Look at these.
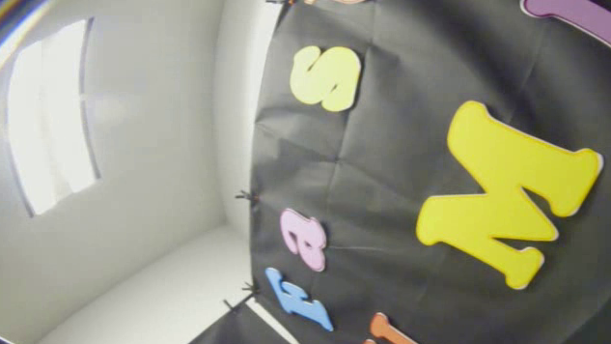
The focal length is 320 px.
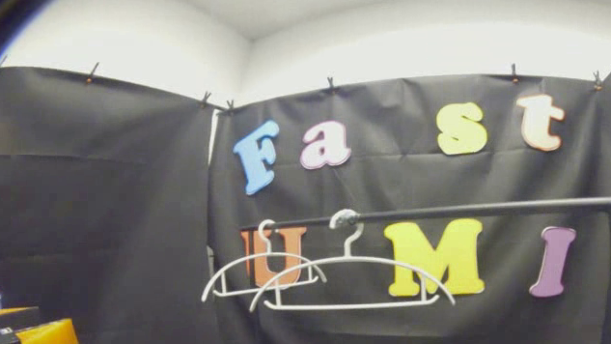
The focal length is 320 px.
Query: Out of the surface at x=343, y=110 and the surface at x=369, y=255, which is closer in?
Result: the surface at x=369, y=255
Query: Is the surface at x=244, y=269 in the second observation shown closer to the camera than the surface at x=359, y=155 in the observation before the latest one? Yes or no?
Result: no
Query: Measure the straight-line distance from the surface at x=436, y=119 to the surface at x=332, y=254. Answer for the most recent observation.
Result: 701 mm
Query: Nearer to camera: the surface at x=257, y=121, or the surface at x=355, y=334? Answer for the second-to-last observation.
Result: the surface at x=355, y=334
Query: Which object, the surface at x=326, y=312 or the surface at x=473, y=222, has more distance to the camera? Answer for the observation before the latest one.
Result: the surface at x=326, y=312
